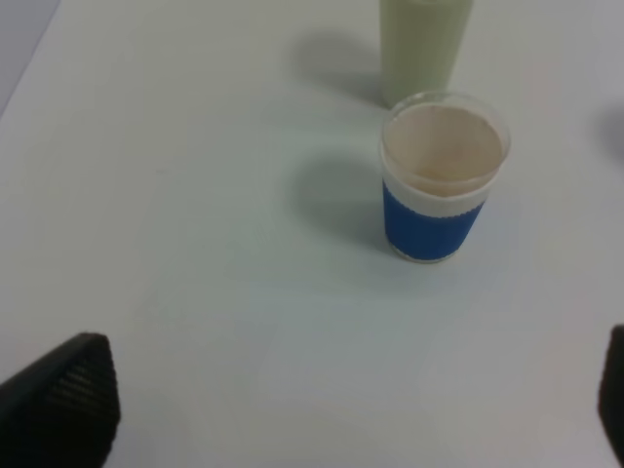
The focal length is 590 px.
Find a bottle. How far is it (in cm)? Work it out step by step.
Location: (421, 29)
Opposite edges: (381, 53), (456, 53)
Apparent size = 456 - 381 = 75 px
Actual size ≈ 5.7 cm
Distance from the camera = focal length × actual size / apparent size = 590 × 5.7 / 75 = 44.8 cm
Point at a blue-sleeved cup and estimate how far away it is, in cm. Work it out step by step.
Location: (445, 140)
Opposite edges: (392, 247), (467, 96)
Apparent size = √((467 - 392)² + (247 - 96)²) = 169 px
Actual size ≈ 11.2 cm
Distance from the camera = focal length × actual size / apparent size = 590 × 11.2 / 169 = 39.1 cm
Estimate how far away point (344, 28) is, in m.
0.565
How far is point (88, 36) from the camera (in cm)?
56.3
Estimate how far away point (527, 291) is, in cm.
39.9
